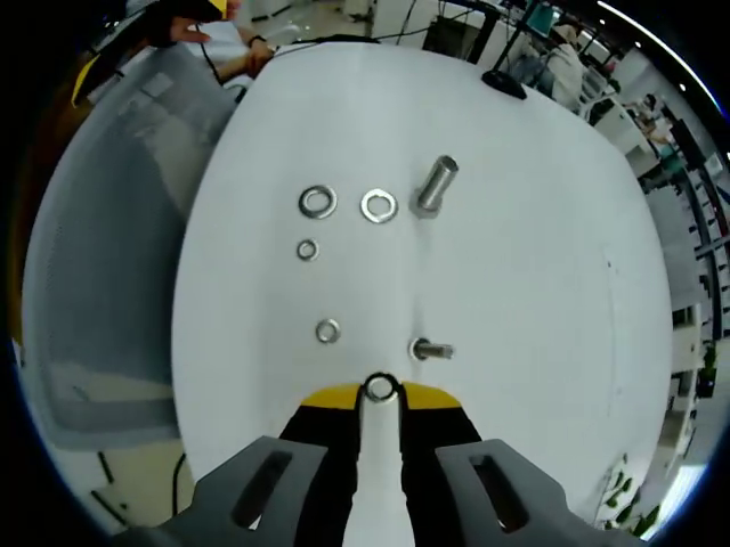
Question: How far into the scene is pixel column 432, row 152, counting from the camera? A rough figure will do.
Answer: approximately 25 cm

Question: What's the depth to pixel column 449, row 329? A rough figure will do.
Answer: approximately 20 cm

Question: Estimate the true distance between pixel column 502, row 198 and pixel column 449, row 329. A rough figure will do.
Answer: approximately 17 cm

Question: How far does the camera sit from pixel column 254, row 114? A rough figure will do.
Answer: approximately 24 cm

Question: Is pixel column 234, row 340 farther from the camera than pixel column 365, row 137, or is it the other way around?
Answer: pixel column 365, row 137

